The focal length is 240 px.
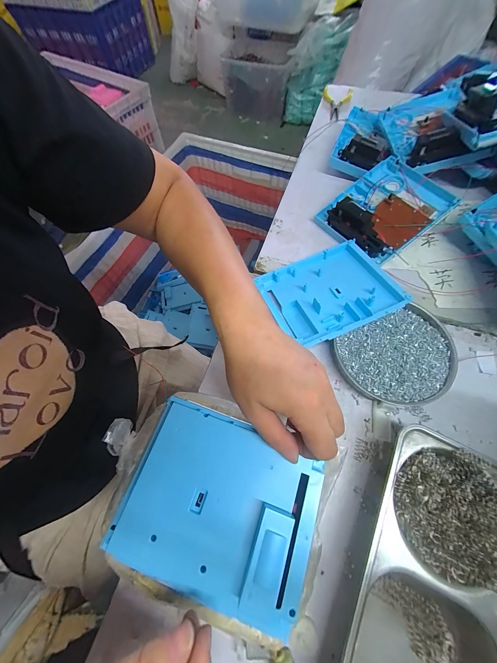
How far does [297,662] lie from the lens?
0.200 m

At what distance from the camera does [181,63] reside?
189.4 cm

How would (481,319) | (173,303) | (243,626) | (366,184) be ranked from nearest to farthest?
(243,626)
(481,319)
(366,184)
(173,303)

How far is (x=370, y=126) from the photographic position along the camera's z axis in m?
0.470

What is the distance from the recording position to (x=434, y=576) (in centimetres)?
19.6

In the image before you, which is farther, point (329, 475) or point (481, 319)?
point (481, 319)

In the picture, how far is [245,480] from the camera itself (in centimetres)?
20.6

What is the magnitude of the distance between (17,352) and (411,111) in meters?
0.683

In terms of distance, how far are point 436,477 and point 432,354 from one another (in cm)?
13.6

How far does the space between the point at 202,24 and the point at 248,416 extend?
2.581 meters

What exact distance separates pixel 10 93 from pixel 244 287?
0.633 feet

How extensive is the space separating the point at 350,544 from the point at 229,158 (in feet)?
3.828

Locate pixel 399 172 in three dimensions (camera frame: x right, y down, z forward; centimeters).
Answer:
(24.5, -25.7, 39.3)

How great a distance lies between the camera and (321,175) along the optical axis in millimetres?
453

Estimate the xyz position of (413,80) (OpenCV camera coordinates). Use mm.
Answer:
(890, -1348, 1305)

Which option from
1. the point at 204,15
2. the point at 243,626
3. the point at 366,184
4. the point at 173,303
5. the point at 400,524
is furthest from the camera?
the point at 204,15

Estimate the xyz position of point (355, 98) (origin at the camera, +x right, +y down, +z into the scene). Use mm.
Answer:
(261, -570, 593)

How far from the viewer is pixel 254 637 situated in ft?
0.600

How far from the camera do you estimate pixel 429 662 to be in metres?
0.196

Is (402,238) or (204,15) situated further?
(204,15)

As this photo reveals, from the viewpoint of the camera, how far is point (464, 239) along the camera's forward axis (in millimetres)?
368

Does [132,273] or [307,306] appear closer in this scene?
[307,306]

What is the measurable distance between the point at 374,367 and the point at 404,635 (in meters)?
0.231
